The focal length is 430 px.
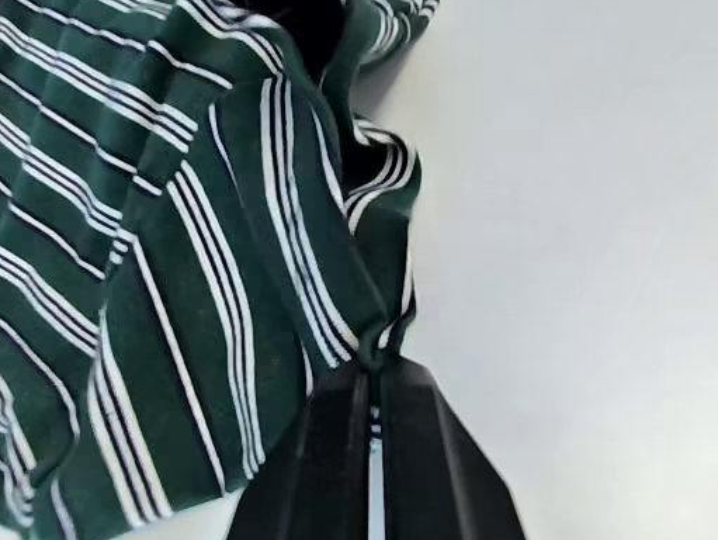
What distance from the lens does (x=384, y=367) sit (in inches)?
3.29

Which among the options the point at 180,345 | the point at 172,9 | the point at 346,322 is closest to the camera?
the point at 346,322

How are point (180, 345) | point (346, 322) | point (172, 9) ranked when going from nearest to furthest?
1. point (346, 322)
2. point (180, 345)
3. point (172, 9)

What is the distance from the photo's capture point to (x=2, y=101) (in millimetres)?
255

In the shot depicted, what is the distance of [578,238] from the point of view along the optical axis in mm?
152

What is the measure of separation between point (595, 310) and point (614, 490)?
60 mm

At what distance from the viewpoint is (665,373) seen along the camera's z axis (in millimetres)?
132

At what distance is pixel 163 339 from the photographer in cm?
15.0

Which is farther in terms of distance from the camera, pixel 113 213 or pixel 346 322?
pixel 113 213

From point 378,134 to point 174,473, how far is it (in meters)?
0.14

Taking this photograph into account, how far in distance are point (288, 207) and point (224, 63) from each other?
0.303 feet

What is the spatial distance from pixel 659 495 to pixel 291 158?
6.09 inches

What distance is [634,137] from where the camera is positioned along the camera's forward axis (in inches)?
6.17

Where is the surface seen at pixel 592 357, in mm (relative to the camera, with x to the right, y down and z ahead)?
(81, 30, 140)

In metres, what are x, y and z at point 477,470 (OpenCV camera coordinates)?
(0.018, 0.030, 0.060)

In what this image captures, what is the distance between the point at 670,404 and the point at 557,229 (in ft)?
0.23

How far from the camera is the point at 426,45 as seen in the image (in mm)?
195

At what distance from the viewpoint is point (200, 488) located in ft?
0.49

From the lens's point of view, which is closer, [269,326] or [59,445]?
[269,326]

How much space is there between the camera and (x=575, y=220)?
6.08 inches

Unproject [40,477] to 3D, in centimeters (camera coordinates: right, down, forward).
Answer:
(-13.4, 8.7, 18.1)

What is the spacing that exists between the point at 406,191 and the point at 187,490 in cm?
13.3
